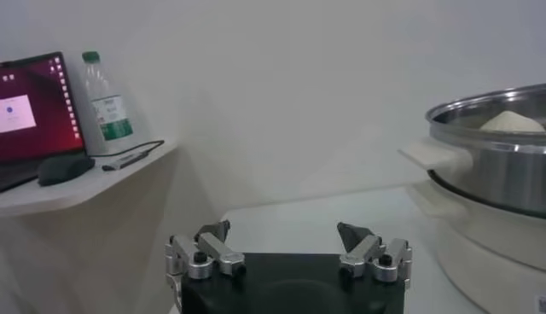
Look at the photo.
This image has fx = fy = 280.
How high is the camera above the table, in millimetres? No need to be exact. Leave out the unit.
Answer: 315
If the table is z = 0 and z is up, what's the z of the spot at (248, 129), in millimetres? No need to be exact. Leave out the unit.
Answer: 197
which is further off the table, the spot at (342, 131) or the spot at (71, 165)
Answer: spot at (71, 165)
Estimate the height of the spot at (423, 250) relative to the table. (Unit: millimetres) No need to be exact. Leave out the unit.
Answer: 0
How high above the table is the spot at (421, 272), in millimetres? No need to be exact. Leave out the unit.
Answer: 0
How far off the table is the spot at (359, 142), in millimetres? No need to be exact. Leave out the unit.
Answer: 121
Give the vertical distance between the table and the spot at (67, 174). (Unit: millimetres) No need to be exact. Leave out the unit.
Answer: 220
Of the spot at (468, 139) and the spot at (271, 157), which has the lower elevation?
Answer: spot at (271, 157)
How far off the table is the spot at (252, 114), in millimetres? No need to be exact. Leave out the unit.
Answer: 231
